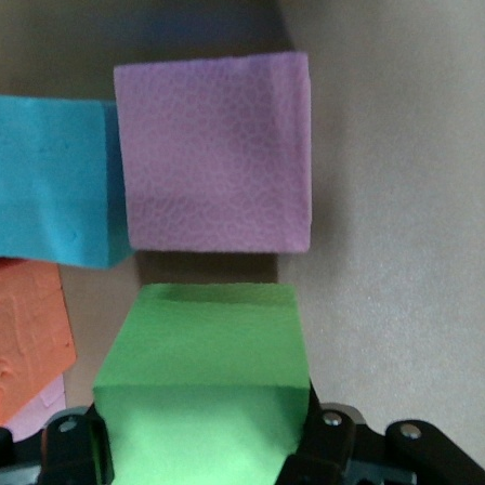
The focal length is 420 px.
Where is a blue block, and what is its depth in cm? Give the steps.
Position in the image: (37, 166)
Opposite edges: (29, 98), (45, 258)
Size in pixels = √((45 − 29)² + (258 − 98)²) = 161 px
Actual size ≈ 5.5 cm
Depth = focal length × actual size ÷ size in pixels = 420 × 5.5 ÷ 161 = 14.3 cm
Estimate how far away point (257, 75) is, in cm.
12.3
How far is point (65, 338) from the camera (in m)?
0.22
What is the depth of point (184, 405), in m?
0.11
